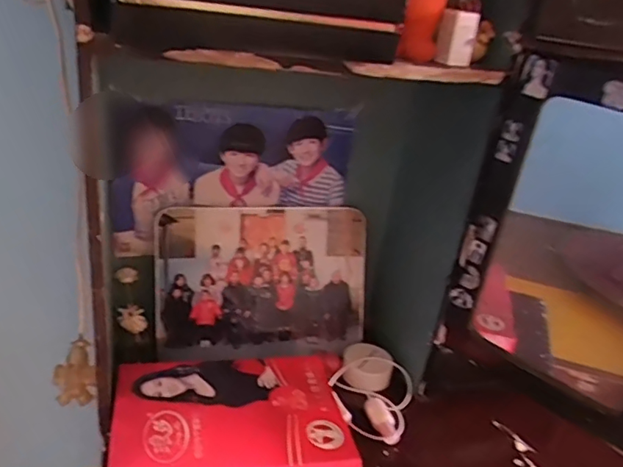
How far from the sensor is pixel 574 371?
1928 mm

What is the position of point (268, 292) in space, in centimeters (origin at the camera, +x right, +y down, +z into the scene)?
(-8.4, 11.5, 106.8)

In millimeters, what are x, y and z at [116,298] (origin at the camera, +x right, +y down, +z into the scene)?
(-356, 119, 993)

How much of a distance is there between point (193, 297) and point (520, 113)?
63.7 centimetres

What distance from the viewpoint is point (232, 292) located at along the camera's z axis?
3.427 feet

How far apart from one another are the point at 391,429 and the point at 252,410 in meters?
0.250

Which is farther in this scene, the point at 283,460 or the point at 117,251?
the point at 117,251

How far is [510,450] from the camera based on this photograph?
0.976m

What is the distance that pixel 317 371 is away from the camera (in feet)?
3.154

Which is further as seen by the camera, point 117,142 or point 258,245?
point 258,245

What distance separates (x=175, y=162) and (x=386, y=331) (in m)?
0.539

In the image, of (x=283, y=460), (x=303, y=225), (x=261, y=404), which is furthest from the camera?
(x=303, y=225)

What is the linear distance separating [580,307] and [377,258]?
1784mm

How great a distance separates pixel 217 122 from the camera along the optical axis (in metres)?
0.944

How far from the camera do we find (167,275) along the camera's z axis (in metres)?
0.994

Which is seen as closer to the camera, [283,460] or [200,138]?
[283,460]

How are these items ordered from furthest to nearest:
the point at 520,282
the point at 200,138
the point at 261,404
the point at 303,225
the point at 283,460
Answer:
the point at 520,282 → the point at 303,225 → the point at 200,138 → the point at 261,404 → the point at 283,460

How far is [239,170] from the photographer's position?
3.282ft

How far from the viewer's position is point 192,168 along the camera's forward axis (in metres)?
0.983

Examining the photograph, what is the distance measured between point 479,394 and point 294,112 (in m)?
0.631

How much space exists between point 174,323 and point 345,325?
1.125ft

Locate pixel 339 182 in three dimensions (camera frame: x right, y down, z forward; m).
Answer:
(0.054, -0.100, 1.085)

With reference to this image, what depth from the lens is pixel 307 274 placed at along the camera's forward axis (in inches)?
43.01
